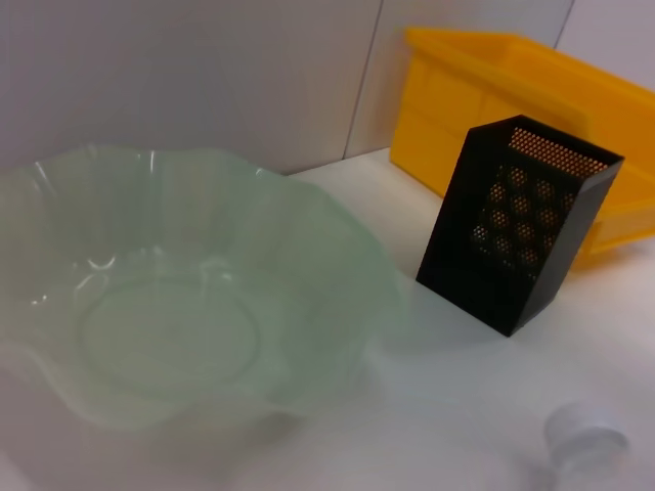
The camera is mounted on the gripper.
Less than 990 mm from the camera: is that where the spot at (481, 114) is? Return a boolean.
True
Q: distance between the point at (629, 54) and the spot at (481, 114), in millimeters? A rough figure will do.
413 mm
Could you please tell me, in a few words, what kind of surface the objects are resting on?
A plain white surface
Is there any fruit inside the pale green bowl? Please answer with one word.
No
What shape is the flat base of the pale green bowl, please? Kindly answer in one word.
Round
